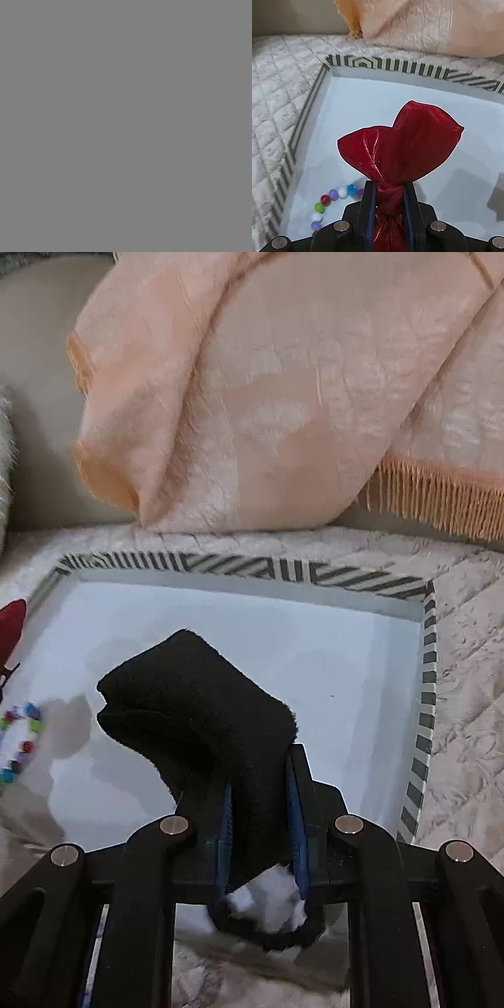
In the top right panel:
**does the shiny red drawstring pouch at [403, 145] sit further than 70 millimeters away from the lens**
Yes.

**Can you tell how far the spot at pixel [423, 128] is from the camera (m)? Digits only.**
0.115

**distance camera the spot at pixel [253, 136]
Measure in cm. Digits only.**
21.8

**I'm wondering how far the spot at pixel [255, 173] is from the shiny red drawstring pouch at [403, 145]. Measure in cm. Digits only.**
17.4

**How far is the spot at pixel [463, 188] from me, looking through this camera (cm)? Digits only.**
18.6

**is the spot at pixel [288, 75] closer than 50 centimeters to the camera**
Yes.

